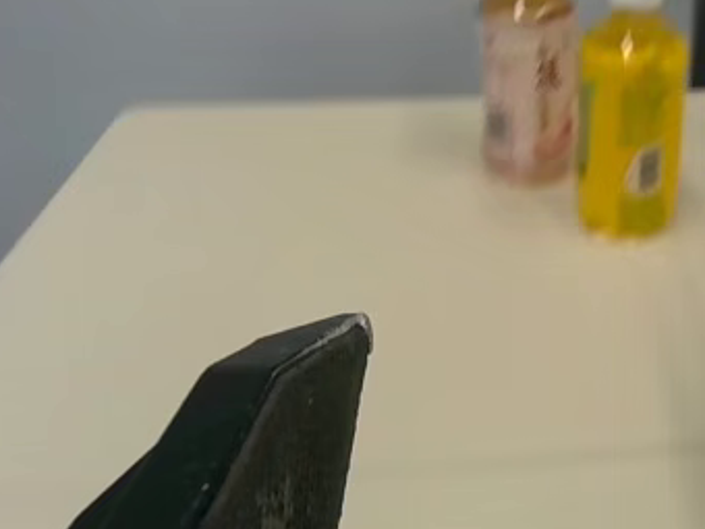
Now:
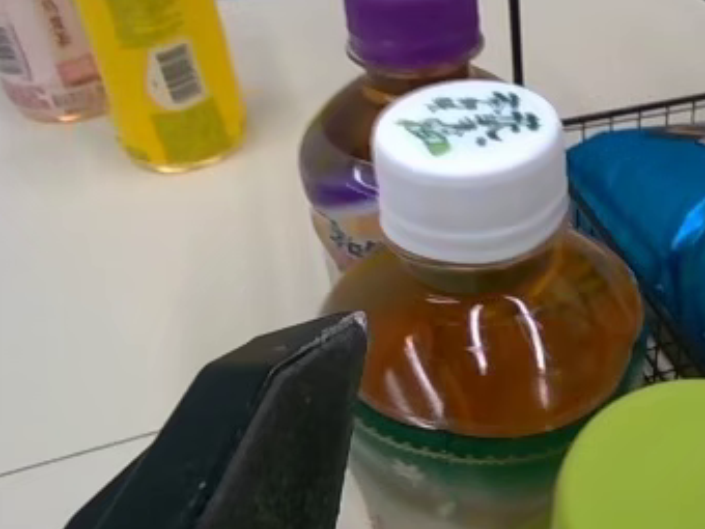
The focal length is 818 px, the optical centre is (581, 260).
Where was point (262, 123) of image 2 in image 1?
[682, 211]
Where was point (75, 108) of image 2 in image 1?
[535, 177]
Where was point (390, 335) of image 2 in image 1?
out of view
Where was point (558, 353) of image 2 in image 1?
out of view
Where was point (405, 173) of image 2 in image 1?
out of view
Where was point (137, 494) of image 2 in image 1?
on the gripper
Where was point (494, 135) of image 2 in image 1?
out of view
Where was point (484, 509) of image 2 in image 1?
out of view
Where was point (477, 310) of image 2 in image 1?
out of view
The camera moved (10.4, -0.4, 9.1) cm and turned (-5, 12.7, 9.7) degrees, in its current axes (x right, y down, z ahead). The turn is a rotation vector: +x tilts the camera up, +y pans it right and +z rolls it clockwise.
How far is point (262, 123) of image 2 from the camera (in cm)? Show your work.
In image 1: (682, 211)
Lens distortion: small
Corrected for the turn = (682, 211) rotated by (5, -12.7, -9.7) degrees = (485, 138)
Disparity in x = 485 - 262 = 223 px
Pixels from centre = 485 - 581 = -96 px
Depth = (focal length × move right - pixels from centre × move ahead) / disparity = (818 × 10.4 - (-96) × 9.1) / 223 = (8507.2 - (-873.6)) / 223 = 9380.8 / 223 = 42.1 cm
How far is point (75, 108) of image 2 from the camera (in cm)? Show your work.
In image 1: (535, 177)
Lens distortion: too large to triangulate
Estimated depth ≈ 42.1 cm
